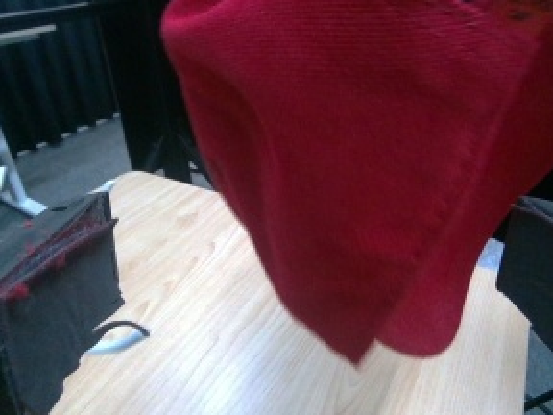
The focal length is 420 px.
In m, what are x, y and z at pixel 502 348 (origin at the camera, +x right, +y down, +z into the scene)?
(0.203, 0.127, 0.380)

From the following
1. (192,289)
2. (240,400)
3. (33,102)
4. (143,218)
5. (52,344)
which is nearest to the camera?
(52,344)

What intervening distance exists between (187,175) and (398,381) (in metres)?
1.485

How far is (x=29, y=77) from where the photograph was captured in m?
2.092

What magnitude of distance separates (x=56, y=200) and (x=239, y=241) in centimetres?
158.0

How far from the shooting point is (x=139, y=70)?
1468mm

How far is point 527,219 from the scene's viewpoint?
87 millimetres

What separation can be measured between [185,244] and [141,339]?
150 mm

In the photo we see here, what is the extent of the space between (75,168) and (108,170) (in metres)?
0.186

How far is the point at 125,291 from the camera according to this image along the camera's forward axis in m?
0.456

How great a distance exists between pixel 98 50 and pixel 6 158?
1027 millimetres

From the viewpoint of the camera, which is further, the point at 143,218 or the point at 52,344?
the point at 143,218

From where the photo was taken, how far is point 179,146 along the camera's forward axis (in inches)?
64.29

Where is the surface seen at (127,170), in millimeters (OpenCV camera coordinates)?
(-739, -186, 2050)

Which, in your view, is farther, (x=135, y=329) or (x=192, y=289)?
(x=192, y=289)

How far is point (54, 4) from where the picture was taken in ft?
6.872

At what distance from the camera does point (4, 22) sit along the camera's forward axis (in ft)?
3.506

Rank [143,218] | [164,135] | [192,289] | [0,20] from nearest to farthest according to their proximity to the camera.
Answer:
[192,289] → [143,218] → [0,20] → [164,135]

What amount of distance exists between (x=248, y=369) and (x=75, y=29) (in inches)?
94.88

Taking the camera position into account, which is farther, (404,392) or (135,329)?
(135,329)

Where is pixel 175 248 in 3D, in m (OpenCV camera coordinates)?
(-0.126, 0.051, 0.519)

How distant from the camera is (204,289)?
1.503 feet

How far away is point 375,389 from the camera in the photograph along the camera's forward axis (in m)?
0.351
